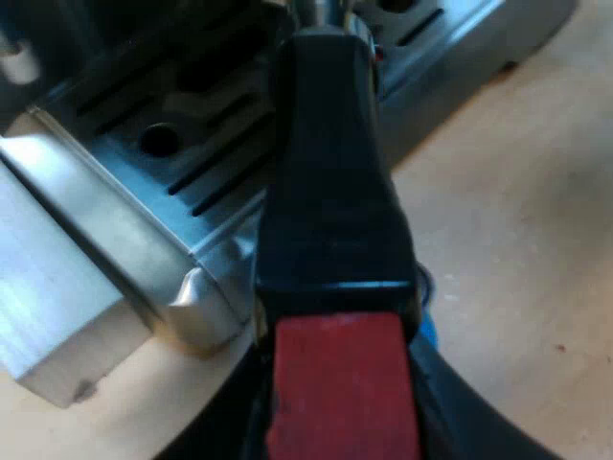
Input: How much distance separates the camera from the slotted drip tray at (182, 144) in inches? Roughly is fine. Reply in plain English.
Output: It's 11 in away.
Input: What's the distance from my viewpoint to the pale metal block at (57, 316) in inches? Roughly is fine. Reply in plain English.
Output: I'd estimate 10 in.
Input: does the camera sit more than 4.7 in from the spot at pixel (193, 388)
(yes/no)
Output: Yes
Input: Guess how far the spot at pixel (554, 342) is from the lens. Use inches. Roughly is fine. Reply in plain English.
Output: Its depth is about 11 in.
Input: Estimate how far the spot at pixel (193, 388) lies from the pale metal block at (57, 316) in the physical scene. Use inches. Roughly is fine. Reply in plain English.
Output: About 3 in, straight-line.
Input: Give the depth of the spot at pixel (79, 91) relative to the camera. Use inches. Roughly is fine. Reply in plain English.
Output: 12 in or so.
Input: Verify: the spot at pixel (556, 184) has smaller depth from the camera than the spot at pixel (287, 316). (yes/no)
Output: No
